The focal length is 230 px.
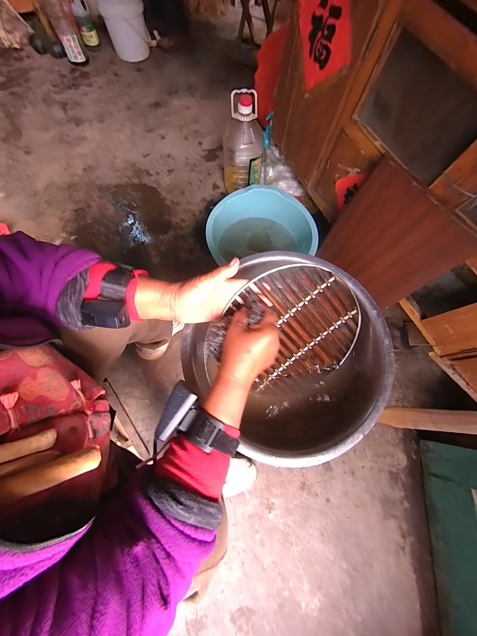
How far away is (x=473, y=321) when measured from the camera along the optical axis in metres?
0.552

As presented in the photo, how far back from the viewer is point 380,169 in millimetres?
554

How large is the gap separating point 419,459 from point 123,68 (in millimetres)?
2447

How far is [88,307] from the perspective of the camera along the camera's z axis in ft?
0.978

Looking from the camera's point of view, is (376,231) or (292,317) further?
(376,231)

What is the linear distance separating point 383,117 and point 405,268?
0.542 meters

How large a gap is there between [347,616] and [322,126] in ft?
4.484

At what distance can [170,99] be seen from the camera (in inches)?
51.31

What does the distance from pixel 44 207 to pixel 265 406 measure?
4.089ft

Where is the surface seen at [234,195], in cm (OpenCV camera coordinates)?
(-1.6, -45.0, 85.4)

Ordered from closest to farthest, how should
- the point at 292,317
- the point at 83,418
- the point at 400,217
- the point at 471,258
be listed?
the point at 83,418, the point at 292,317, the point at 471,258, the point at 400,217

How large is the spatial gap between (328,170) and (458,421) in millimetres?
750

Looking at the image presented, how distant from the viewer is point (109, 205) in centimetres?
102.7

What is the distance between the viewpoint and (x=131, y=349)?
792mm

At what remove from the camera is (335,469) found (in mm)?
714

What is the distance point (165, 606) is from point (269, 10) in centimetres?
233.0

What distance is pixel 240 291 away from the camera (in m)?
0.367

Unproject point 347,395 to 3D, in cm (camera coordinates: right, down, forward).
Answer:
(21.1, 14.9, 44.7)

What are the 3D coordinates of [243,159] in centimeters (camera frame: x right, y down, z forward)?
(2.0, -61.5, 90.1)

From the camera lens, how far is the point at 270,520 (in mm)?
667

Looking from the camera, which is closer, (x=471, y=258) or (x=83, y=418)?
(x=83, y=418)

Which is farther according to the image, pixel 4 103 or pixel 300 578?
pixel 4 103

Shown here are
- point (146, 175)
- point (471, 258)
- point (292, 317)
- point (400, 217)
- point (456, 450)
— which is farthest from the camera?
point (146, 175)
